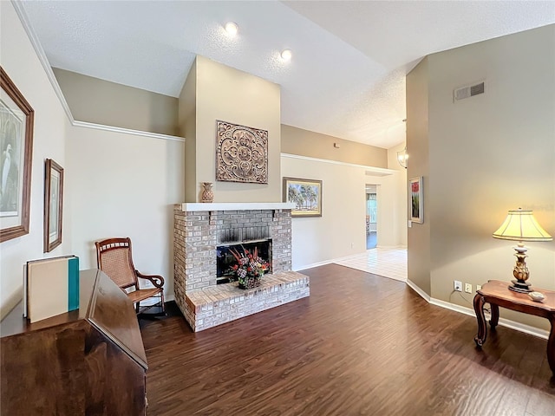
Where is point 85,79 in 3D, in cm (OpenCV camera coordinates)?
(-291, -195, 358)

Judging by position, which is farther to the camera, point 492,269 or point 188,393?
point 492,269

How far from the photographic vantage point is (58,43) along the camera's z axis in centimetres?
306

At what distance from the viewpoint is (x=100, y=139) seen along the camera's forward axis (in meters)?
3.35

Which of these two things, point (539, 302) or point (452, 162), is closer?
point (539, 302)

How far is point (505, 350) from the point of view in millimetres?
2457

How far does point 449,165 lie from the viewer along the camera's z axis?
3438 mm

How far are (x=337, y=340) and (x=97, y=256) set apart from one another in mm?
3195

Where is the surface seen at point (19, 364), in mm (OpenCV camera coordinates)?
(-942, 572, 863)

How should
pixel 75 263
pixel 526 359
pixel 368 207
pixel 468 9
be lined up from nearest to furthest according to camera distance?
pixel 75 263
pixel 526 359
pixel 468 9
pixel 368 207

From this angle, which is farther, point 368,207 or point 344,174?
point 368,207

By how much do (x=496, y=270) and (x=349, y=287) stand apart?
210cm

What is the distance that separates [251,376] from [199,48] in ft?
13.4

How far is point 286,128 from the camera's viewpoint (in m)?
5.84

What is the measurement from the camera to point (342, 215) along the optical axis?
6.38 metres

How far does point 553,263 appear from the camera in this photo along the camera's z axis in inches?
105

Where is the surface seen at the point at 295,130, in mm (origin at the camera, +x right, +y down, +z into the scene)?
(450, -1963, 5977)

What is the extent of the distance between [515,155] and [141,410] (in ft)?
14.0

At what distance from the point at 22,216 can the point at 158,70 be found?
3123mm

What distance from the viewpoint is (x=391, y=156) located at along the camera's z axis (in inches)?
329

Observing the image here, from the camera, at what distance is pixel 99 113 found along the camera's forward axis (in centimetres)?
367

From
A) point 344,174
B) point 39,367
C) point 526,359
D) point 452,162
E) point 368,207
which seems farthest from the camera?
point 368,207

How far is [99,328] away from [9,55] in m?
1.62
